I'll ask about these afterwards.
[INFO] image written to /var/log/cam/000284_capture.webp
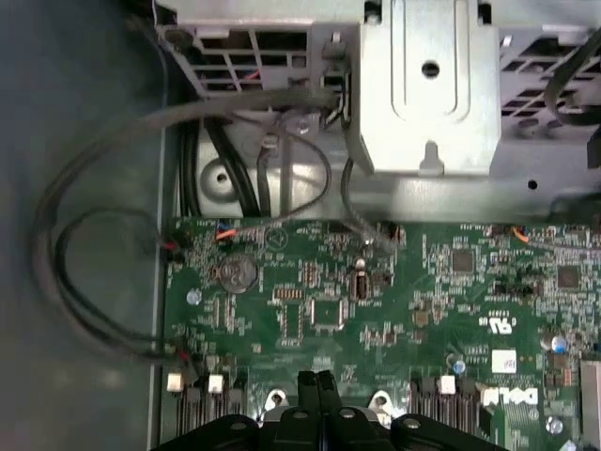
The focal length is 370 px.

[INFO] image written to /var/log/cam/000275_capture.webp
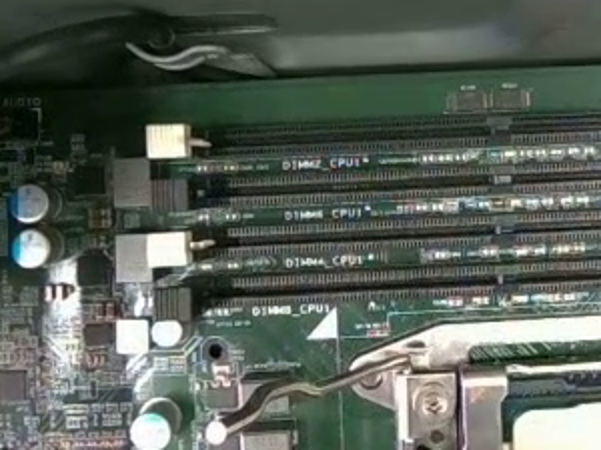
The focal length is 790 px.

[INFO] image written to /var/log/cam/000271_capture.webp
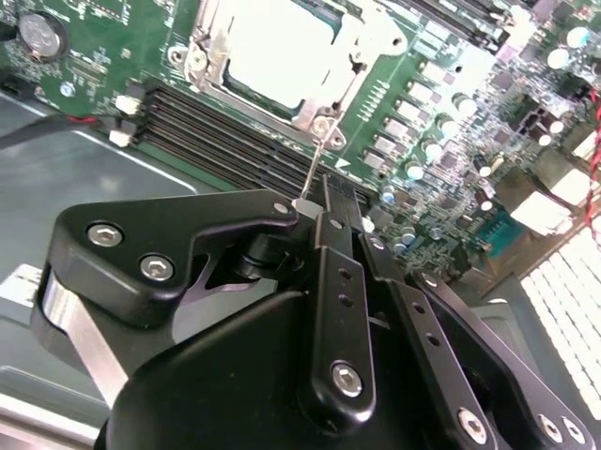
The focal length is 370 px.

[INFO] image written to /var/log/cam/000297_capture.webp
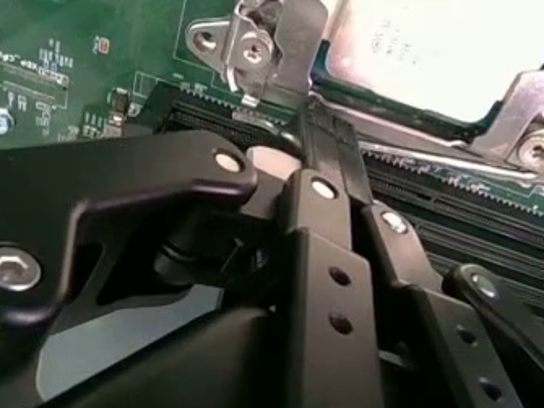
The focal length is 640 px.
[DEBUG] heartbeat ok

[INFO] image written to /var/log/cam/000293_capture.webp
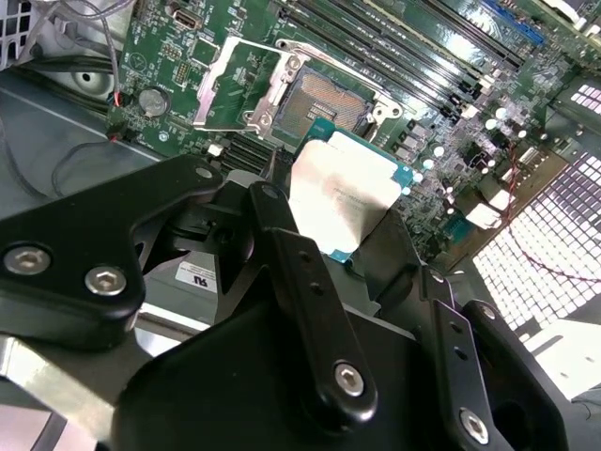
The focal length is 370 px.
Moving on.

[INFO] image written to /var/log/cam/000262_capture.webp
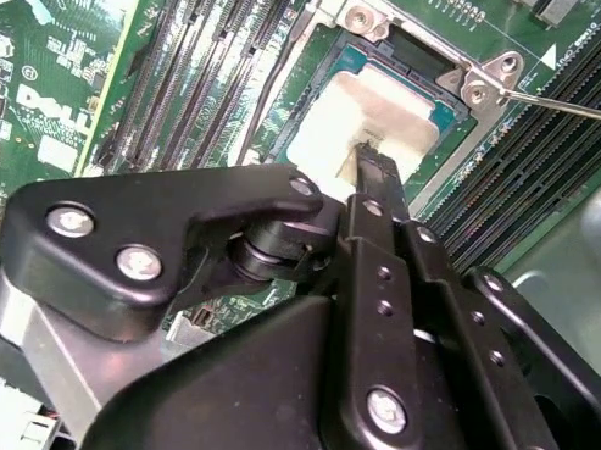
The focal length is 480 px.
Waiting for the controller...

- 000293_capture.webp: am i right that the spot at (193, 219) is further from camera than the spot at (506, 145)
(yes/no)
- No.
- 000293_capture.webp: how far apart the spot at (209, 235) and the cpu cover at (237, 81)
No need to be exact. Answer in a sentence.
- A string stretched from the spot at (209, 235) to the cpu cover at (237, 81) would measure 19 cm.
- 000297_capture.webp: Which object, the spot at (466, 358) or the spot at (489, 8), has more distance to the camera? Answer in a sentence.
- Between the spot at (466, 358) and the spot at (489, 8), the more distant from the lens is the spot at (489, 8).
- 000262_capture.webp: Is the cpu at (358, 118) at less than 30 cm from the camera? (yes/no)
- Yes.
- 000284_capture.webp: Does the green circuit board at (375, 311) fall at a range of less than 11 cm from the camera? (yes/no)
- No.
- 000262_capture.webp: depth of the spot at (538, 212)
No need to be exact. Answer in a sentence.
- From where the picture was taken, the spot at (538, 212) is about 19 cm away.
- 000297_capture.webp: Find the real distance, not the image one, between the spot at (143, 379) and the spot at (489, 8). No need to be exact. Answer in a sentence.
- The segment joining the spot at (143, 379) and the spot at (489, 8) has a length of 10 cm.
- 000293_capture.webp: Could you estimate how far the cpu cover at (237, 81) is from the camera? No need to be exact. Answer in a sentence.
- The depth of the cpu cover at (237, 81) is 27 cm.
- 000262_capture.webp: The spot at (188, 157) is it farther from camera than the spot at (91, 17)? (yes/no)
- Yes.
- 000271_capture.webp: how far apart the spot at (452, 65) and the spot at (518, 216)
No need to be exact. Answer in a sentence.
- Between the spot at (452, 65) and the spot at (518, 216), the distance is 8 cm.
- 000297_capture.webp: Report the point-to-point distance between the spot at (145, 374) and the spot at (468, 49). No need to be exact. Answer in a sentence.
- The distance from the spot at (145, 374) to the spot at (468, 49) is 10 cm.
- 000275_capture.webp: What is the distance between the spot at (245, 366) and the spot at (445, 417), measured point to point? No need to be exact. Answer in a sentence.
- As the crow flies, the spot at (245, 366) to the spot at (445, 417) is 4 cm.
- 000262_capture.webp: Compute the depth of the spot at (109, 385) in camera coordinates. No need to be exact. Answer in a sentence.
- Judging by eye, the spot at (109, 385) is 7 cm from the camera.
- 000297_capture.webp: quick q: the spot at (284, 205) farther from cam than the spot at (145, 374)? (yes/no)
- Yes.
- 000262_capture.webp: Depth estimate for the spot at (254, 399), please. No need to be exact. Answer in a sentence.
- In camera coordinates, the spot at (254, 399) has a depth of 6 cm.
